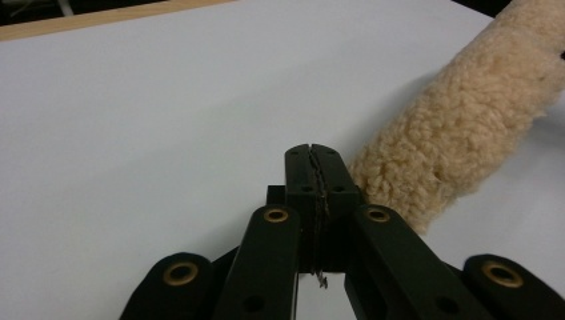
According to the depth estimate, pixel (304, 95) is 0.274 metres from the camera.
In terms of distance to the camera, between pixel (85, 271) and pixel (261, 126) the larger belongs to pixel (261, 126).
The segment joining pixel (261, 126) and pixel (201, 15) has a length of 0.217 metres.
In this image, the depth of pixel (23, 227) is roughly 0.163 metres.
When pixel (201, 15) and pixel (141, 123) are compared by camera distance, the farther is pixel (201, 15).
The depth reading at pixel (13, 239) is 0.158 metres.
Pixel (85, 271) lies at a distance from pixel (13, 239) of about 0.047 metres.
